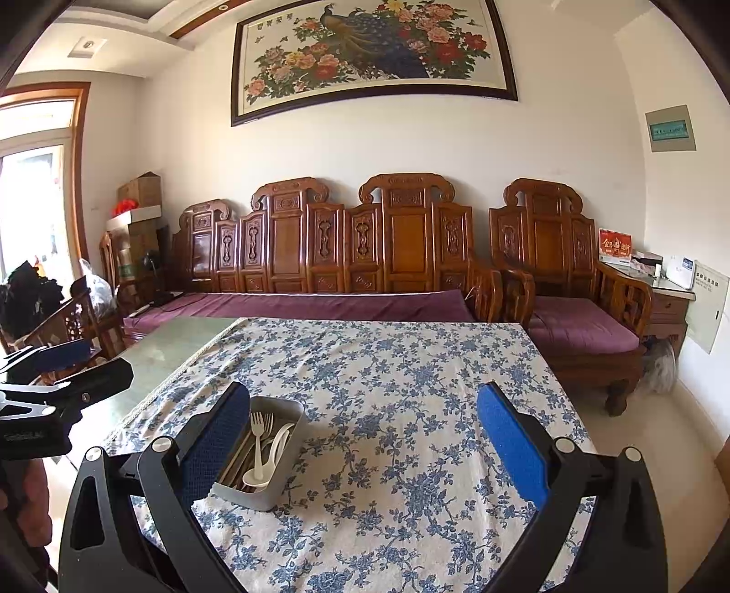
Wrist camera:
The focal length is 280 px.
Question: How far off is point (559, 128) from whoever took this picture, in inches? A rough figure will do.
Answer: 43 in

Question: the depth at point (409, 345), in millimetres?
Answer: 747 mm

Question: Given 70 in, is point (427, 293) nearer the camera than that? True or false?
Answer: true

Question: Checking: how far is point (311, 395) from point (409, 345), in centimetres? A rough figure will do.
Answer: 30 cm

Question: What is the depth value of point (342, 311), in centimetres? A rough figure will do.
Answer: 128 cm

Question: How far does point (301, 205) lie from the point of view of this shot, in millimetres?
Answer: 1545 mm

